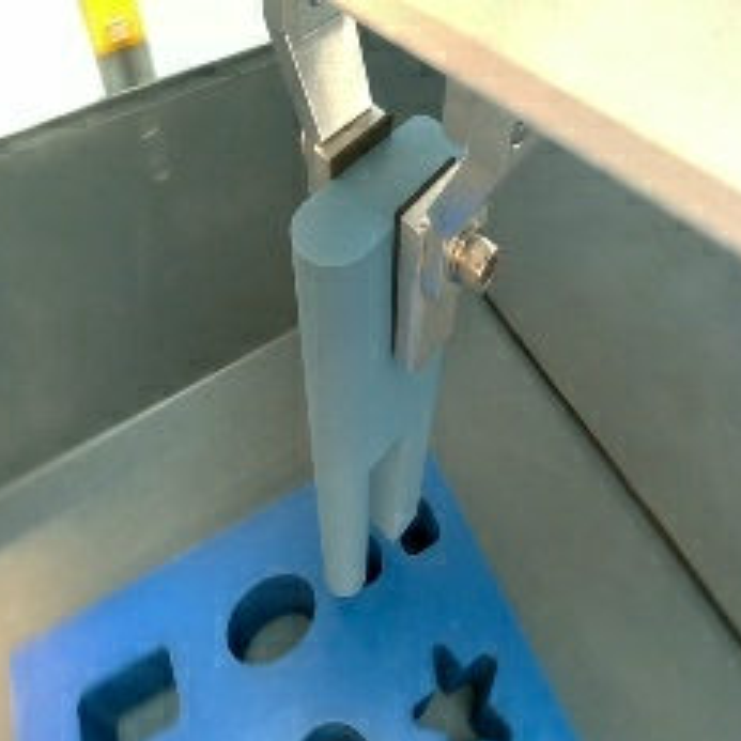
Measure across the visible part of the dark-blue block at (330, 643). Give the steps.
True size ≈ 24.1 cm
Edge pixels: (30, 643), (524, 643)
Size in pixels = 524 − 30 = 494 px
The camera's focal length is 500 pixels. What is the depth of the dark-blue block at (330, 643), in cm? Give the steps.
Distance from the camera = focal length × true size ÷ size in pixels = 500 × 24.1 ÷ 494 = 24.4 cm
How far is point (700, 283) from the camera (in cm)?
31.5
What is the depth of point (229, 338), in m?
0.372
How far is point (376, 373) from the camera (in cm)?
14.6
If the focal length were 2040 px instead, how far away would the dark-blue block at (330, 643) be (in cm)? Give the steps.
Distance from the camera = focal length × true size ÷ size in pixels = 2040 × 24.1 ÷ 494 = 99.5 cm
